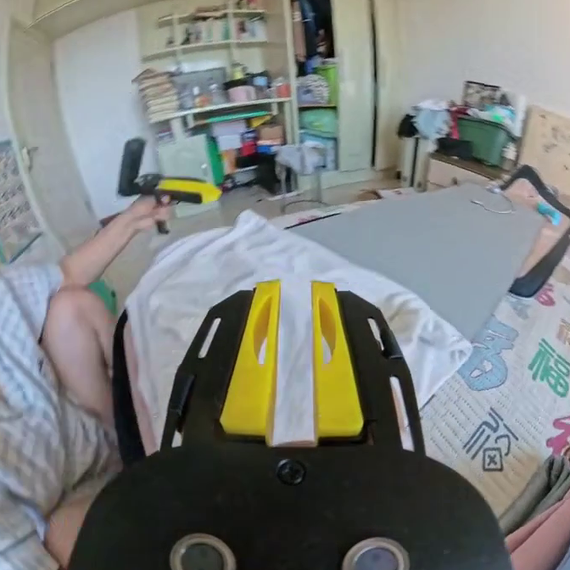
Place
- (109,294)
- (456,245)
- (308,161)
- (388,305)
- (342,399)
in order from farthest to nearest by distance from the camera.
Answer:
(308,161), (109,294), (456,245), (388,305), (342,399)

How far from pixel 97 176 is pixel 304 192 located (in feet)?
7.53

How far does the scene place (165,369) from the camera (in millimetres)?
306

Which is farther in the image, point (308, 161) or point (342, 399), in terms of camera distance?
point (308, 161)

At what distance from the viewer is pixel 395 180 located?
2532 millimetres

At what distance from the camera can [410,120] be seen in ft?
4.95

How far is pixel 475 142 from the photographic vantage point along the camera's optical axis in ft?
4.11

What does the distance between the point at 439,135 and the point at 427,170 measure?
1.038 ft

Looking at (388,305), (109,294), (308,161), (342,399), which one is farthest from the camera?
(308,161)

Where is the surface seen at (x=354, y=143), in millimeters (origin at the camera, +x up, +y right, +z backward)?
(1495, 717, -2209)

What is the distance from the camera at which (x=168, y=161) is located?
5.765ft

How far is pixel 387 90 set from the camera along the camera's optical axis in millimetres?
1859

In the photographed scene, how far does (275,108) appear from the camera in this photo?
1.86m

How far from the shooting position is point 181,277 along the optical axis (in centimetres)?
46.2

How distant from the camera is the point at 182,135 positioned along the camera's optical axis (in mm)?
1702

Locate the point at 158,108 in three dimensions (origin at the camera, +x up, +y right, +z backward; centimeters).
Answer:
(141.4, -103.4, -146.1)

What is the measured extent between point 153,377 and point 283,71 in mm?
2515

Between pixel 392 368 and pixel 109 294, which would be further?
pixel 109 294

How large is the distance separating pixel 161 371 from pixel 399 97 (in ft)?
9.90

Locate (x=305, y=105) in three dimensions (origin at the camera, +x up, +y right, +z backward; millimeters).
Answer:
(1683, 178, -1876)

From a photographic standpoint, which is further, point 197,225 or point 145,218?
point 197,225

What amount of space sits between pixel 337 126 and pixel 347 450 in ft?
8.65

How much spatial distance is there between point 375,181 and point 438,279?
249.6 centimetres
